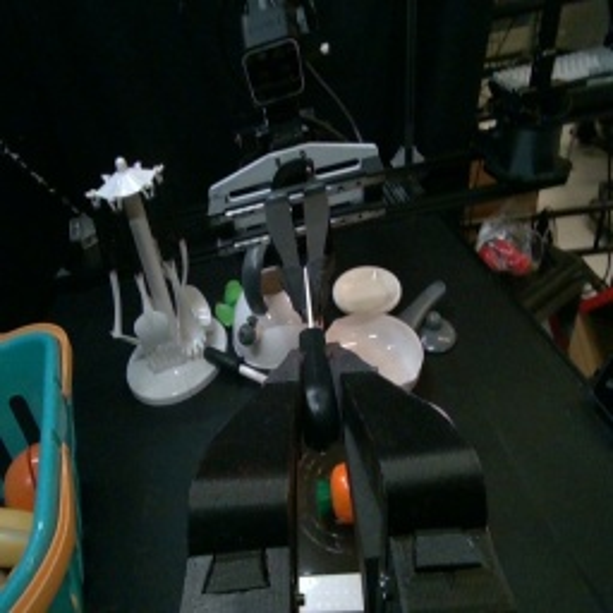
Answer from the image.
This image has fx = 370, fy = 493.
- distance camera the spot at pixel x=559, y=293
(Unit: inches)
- Approximately 31.6 inches.
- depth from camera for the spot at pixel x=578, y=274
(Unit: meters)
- It's 0.821 meters away.
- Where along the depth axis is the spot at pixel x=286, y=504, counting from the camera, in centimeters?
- I'd say 7.1 centimeters.
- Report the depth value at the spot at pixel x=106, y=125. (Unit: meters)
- Roughly 0.733 meters.
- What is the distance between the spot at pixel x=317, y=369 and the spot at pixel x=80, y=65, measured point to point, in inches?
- Around 30.8 inches, point to point.
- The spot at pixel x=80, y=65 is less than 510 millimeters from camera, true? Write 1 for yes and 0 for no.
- 0
